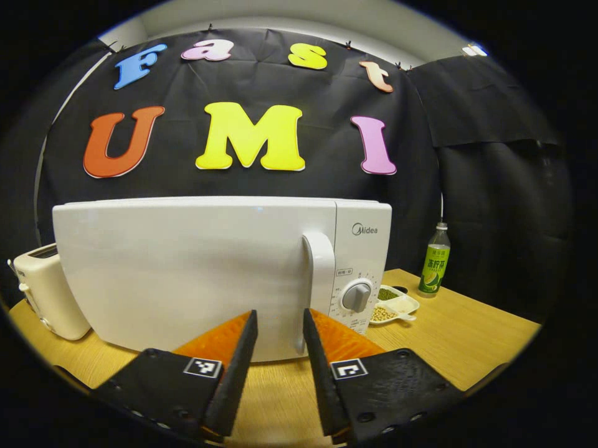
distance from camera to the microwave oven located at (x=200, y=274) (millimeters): 147
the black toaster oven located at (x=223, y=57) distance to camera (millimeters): Not found.
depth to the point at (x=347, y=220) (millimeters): 183
